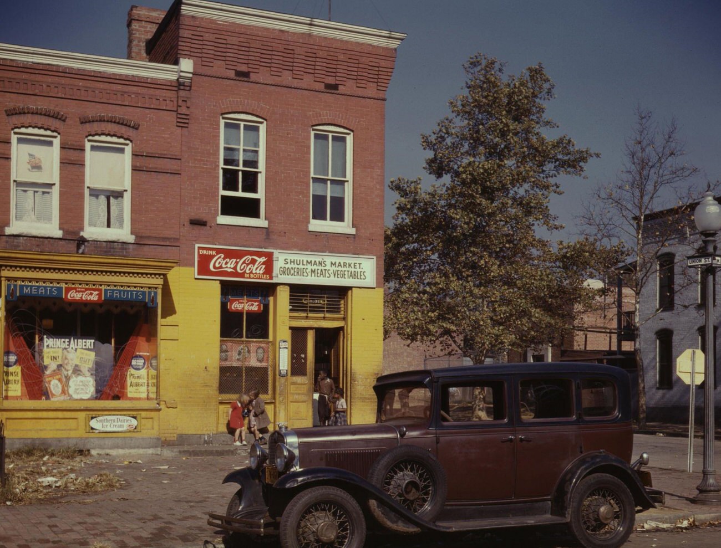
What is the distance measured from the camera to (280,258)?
20906mm

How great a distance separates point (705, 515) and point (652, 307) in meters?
27.2

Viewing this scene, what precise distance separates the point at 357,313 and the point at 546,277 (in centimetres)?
864

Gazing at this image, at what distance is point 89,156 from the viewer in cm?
1969

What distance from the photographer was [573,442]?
9.90 meters

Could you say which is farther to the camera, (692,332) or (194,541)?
(692,332)

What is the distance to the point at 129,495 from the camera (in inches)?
513

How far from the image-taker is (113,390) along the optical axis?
19375 millimetres

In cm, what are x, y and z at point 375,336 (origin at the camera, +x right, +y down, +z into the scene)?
(37, 150, 2194)

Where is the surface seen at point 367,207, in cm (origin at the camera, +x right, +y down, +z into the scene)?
(17, -160, 2202)

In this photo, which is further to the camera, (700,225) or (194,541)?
(700,225)

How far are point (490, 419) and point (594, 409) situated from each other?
128 cm

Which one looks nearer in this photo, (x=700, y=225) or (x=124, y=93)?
(x=700, y=225)

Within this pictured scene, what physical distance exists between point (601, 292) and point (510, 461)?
2193 centimetres

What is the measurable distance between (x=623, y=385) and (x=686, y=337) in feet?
90.0

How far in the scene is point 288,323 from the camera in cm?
2111

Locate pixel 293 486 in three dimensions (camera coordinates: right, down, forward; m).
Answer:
(-0.62, 1.94, 8.34)

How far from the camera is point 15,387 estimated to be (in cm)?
1867

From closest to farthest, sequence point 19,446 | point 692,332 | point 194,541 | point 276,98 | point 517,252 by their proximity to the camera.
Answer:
1. point 194,541
2. point 19,446
3. point 276,98
4. point 517,252
5. point 692,332

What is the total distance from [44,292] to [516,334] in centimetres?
1539

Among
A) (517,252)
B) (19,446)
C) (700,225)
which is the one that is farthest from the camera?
(517,252)

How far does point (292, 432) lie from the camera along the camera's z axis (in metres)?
9.07

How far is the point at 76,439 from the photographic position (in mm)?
18422
